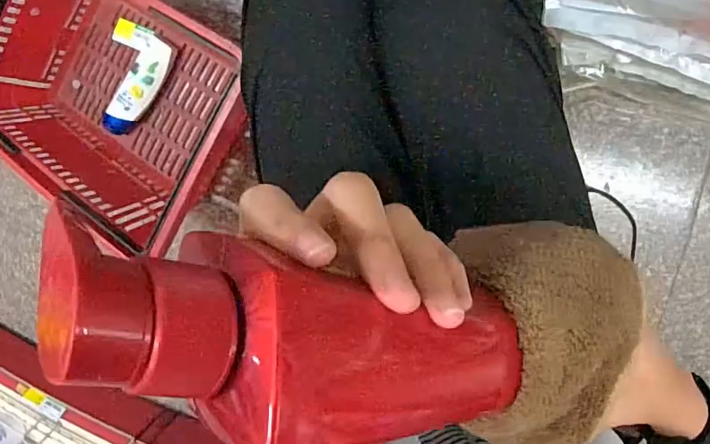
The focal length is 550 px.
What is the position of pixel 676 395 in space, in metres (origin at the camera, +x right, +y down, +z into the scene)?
(0.178, 0.103, 0.260)

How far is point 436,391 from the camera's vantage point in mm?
178

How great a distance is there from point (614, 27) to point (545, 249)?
340 mm

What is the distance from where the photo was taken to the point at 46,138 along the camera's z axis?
2.531 feet

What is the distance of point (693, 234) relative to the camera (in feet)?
2.43

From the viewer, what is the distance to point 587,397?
0.758 feet

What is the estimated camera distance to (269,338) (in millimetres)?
129

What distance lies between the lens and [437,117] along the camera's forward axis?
1.347ft

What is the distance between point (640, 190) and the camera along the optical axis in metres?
0.74

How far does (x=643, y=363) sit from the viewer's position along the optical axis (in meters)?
0.24

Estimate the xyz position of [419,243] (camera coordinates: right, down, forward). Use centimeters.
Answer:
(2.2, 0.7, 18.7)

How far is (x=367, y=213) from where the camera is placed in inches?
6.87

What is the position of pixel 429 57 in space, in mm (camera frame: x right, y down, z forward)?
(57, -124, 401)
